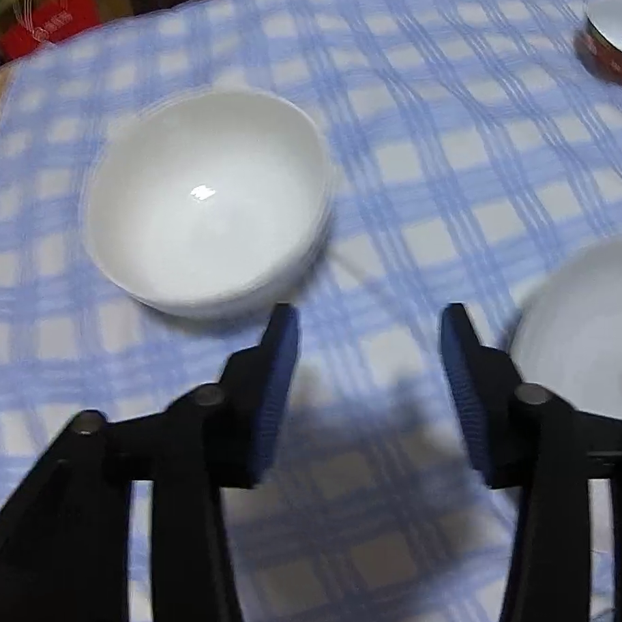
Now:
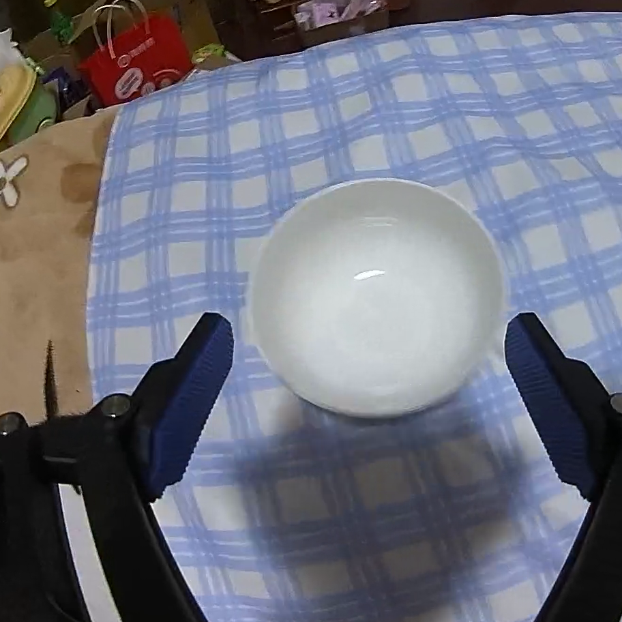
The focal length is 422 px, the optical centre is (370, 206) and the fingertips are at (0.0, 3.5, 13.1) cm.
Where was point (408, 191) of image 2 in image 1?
[249, 99]
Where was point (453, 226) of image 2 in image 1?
[290, 128]
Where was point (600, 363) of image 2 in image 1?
[464, 282]
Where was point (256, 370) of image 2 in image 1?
[99, 282]
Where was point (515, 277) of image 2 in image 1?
[363, 191]
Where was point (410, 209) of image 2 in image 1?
[252, 117]
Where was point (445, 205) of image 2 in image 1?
[282, 109]
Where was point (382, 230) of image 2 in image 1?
[225, 140]
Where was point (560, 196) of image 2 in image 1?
[419, 118]
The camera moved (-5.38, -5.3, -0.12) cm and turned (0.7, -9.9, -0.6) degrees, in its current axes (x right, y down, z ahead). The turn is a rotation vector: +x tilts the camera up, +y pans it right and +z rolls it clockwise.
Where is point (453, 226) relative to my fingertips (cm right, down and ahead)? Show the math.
Same point in image 1: (290, 128)
Lens distortion: small
Without the rotation = (290, 128) rotated by (-0.7, 9.9, 0.6) degrees = (365, 134)
Parallax in y = 134 - 226 = -92 px
Pixels from centre = 134 - 206 = -72 px
Depth = (focal length * move down - pixels from centre * move ahead) / parallax = (422 * (-5.3) - (-72) * (-0.12)) / (-92) = (-2236.6 - 8.64) / (-92) = -2245.24 / (-92) = 24.4 cm
Right of the camera = (x - centre x) * depth / focal length = (453 - 370) * 24.4 / 422 = 4.8 cm
Down from the camera = (y - centre y) * depth / focal length = (226 - 206) * 24.4 / 422 = 1.2 cm
Offset = (right, down, depth) - fingertips = (4.8, 1.2, 24.4) - (0.0, 3.5, 13.1) = (4.8, -2.3, 11.3) cm
Between the fingers? no
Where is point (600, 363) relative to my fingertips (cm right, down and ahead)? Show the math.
Same point in image 1: (464, 282)
Lens distortion: too large to triangulate
Depth ≈ 22.9 cm
Right of the camera ≈ 14.8 cm
Down from the camera ≈ 10.1 cm
Offset = (right, down, depth) - fingertips = (14.8, 10.1, 22.9) - (0.0, 3.5, 13.1) = (14.8, 6.6, 9.8) cm
Between the fingers? no
